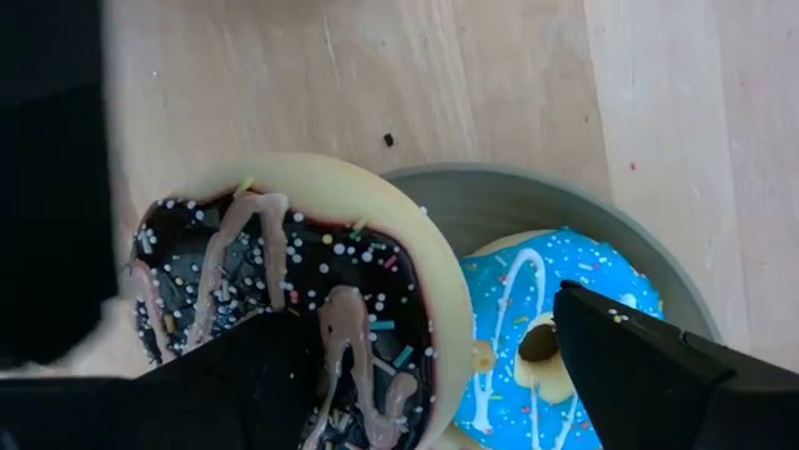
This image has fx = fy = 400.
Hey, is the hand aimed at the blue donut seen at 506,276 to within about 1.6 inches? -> yes
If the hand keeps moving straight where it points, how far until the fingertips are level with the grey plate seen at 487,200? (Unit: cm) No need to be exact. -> Around 4 centimeters forward.
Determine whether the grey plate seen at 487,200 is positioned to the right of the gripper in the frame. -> yes
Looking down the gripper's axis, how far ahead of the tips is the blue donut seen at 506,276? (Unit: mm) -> I'd say 14 millimeters.
